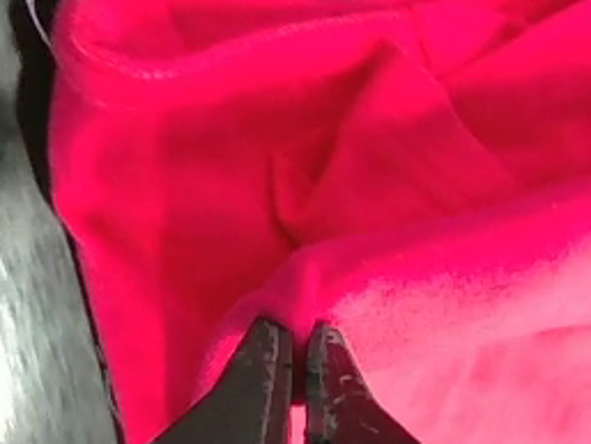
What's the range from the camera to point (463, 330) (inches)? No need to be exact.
Its depth is about 7 in.

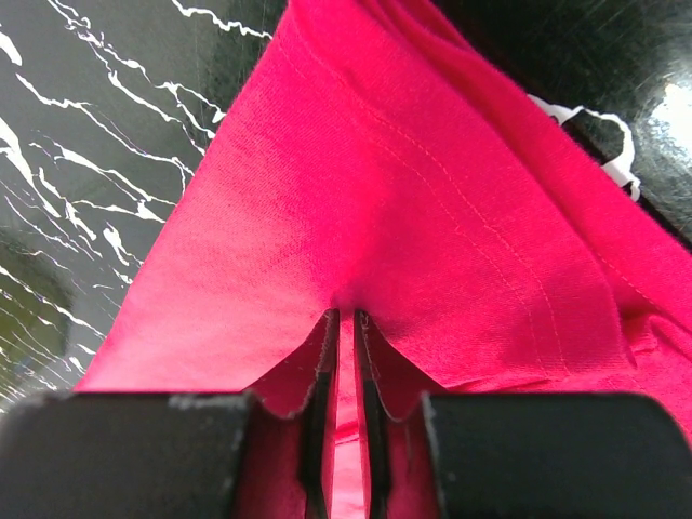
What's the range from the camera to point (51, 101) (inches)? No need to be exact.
Its depth is about 6 in.

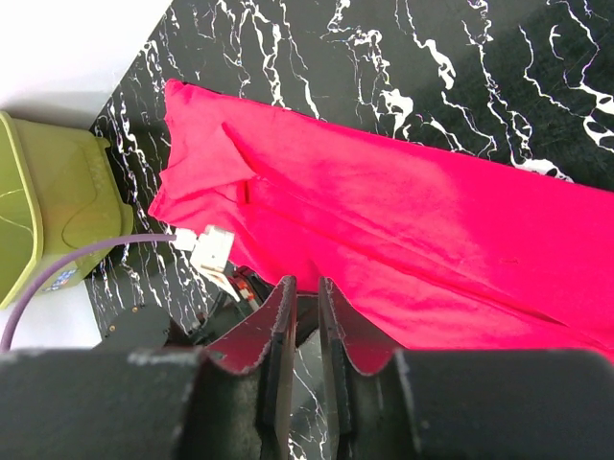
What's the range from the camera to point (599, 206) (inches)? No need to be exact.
Its depth is about 11 in.

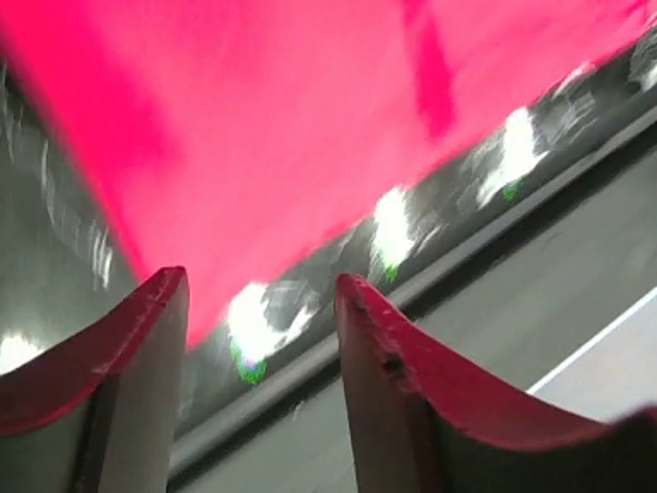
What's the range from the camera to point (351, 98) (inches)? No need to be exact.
Its depth is about 8 in.

